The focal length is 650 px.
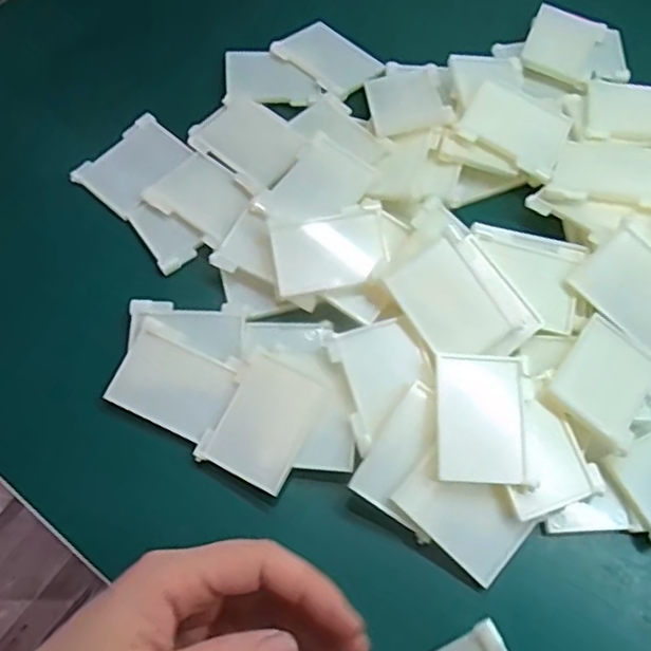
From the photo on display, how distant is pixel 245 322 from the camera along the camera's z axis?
366 millimetres

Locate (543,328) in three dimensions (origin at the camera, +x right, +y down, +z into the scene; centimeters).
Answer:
(11.8, 0.1, 34.9)

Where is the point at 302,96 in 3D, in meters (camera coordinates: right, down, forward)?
(-0.015, -0.154, 0.436)

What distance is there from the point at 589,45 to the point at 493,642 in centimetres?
39.0

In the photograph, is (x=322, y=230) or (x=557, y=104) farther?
(x=557, y=104)

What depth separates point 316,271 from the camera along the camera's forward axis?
14.06 inches

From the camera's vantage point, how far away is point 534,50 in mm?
448

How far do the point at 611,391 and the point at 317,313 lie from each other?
16.2 centimetres

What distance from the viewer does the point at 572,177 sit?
1.271 feet

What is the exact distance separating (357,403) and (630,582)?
0.525 ft

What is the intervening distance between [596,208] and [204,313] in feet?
0.769

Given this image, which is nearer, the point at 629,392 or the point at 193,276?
the point at 629,392

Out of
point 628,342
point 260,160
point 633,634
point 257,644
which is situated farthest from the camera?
point 260,160

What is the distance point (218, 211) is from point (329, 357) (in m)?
0.121

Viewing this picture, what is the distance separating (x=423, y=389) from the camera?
12.82 inches

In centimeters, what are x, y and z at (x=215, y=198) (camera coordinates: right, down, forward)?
(-6.8, -7.8, 39.6)

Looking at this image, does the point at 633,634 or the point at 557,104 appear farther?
the point at 557,104

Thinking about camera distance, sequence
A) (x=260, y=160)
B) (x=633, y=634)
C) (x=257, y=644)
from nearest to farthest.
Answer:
(x=257, y=644) < (x=633, y=634) < (x=260, y=160)

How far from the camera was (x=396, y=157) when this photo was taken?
0.401 m

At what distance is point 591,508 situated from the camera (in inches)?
12.96

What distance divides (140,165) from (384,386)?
0.694 ft

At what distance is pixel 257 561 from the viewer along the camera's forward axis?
0.252 m

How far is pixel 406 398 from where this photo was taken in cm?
32.6
